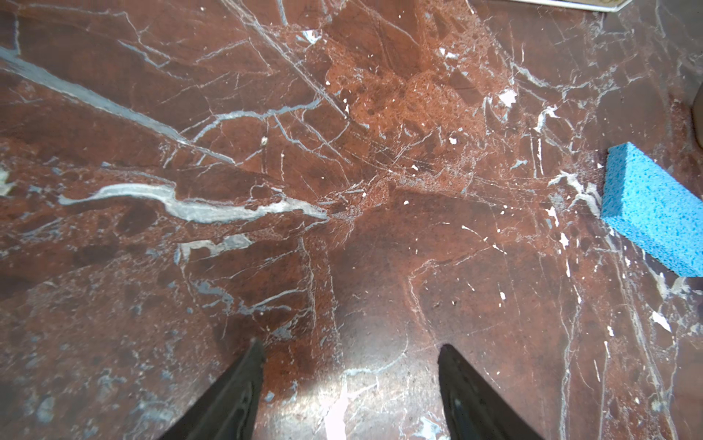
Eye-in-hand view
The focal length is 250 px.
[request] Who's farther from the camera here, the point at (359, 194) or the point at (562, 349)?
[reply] the point at (562, 349)
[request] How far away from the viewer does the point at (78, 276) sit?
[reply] approximately 11 centimeters
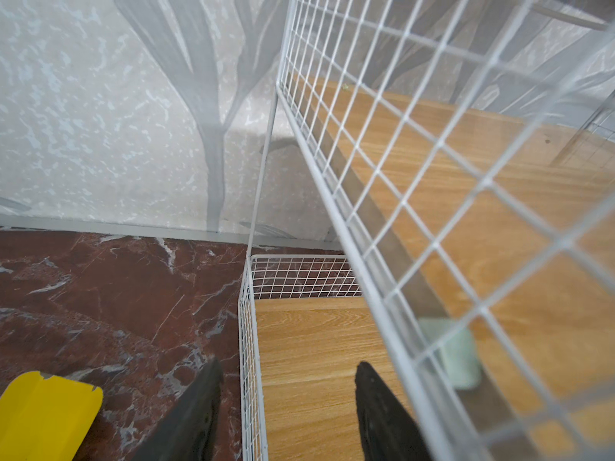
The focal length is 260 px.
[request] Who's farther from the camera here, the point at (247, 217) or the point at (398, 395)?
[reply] the point at (247, 217)
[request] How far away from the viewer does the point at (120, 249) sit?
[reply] approximately 32 centimeters
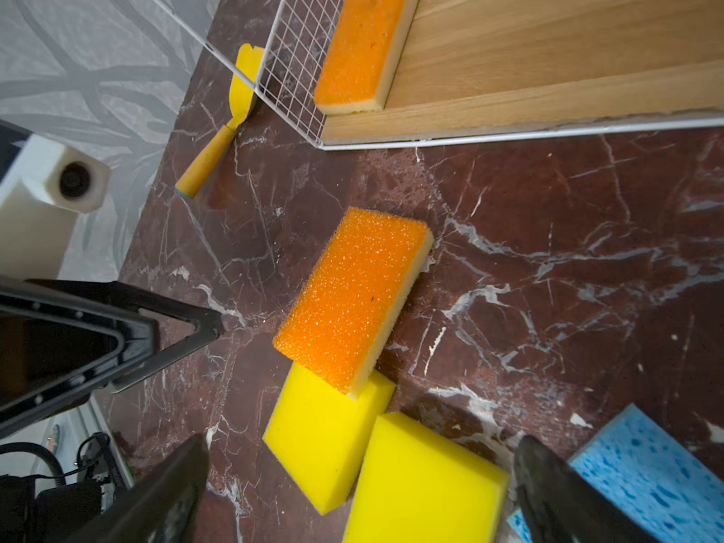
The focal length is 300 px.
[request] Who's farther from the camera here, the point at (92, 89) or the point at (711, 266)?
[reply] the point at (92, 89)
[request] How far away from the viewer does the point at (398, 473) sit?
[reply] approximately 17 centimeters
